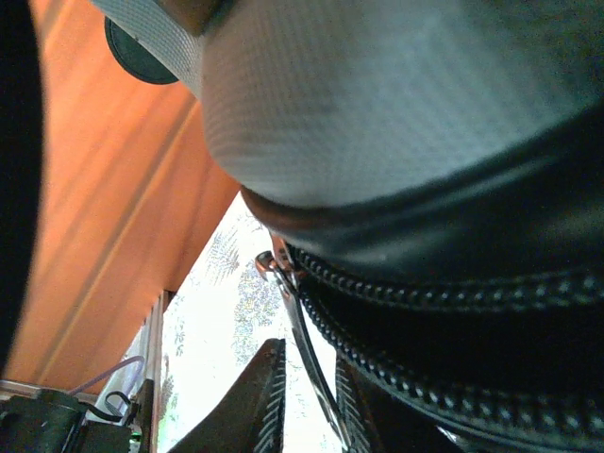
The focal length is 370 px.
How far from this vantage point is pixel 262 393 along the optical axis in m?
0.063

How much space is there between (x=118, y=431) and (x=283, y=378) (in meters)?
0.435

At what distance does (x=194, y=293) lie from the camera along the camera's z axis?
0.540m

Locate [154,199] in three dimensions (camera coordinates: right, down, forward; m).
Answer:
(-0.254, -0.052, 0.624)

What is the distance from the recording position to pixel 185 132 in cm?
59.6

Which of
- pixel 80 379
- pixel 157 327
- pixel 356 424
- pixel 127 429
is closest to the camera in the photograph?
pixel 356 424

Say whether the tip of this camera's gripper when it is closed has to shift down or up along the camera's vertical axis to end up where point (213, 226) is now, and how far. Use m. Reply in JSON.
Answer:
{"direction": "up", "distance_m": 0.040}

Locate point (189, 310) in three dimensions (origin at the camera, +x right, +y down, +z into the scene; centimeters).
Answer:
(-16.4, 11.5, 52.6)

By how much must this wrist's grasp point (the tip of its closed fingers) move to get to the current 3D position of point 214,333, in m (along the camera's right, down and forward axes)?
(-0.102, 0.085, 0.319)

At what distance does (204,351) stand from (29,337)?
0.451m

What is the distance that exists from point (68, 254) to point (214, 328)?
1.194 feet

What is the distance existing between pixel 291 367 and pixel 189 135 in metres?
0.454

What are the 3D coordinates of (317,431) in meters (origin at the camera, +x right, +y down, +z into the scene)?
(0.008, 0.122, 0.220)

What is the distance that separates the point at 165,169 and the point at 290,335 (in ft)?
1.409

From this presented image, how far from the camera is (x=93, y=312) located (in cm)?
67.2

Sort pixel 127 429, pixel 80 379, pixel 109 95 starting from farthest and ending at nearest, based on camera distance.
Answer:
pixel 80 379, pixel 109 95, pixel 127 429

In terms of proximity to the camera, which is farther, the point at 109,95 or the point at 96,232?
the point at 96,232

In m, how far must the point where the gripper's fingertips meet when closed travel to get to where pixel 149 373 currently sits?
0.526

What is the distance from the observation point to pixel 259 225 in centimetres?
45.3

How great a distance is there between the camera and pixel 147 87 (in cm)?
55.8

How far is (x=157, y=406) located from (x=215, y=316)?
0.145m

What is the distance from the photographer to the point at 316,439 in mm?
217

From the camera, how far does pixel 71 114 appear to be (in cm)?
54.2

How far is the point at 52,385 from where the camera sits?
69.8 centimetres

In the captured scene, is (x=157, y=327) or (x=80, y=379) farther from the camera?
(x=80, y=379)

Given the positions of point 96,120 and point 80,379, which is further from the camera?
point 80,379

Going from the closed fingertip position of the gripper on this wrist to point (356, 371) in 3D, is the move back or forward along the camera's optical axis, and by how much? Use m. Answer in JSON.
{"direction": "back", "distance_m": 0.027}
